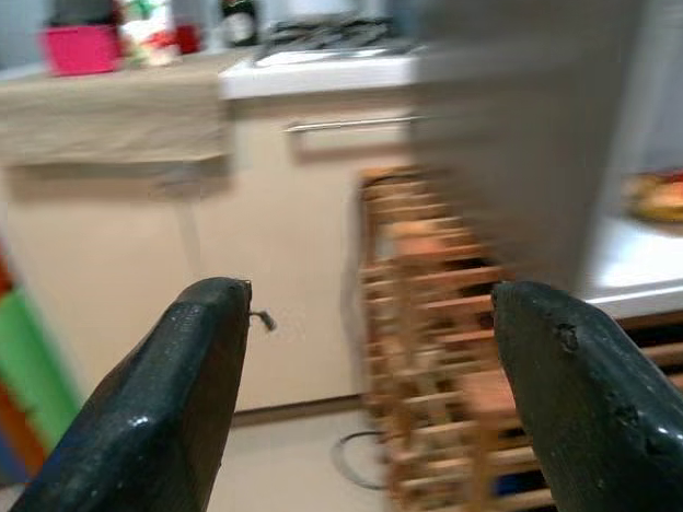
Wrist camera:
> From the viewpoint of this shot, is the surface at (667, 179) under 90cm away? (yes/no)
Yes
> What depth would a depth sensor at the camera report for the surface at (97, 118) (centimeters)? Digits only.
60.0
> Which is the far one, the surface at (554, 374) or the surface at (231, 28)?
surface at (231, 28)
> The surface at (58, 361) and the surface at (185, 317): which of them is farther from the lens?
surface at (58, 361)
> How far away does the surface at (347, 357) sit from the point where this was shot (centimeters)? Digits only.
91.3
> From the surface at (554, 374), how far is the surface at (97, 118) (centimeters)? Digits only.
67.4
